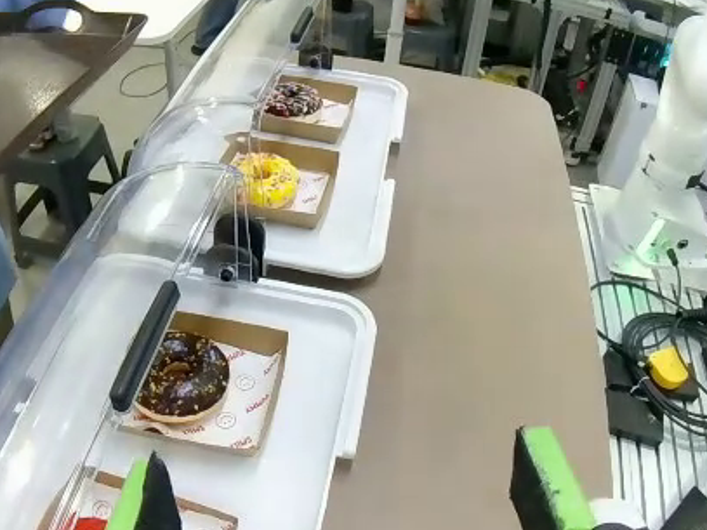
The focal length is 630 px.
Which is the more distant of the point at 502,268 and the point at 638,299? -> the point at 638,299
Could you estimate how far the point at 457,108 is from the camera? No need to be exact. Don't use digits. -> forty-six inches
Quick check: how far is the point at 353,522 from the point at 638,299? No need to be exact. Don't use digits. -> thirty-four inches
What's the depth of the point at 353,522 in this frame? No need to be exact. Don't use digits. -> twenty inches
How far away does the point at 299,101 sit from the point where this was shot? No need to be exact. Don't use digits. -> forty inches
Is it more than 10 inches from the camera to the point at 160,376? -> yes
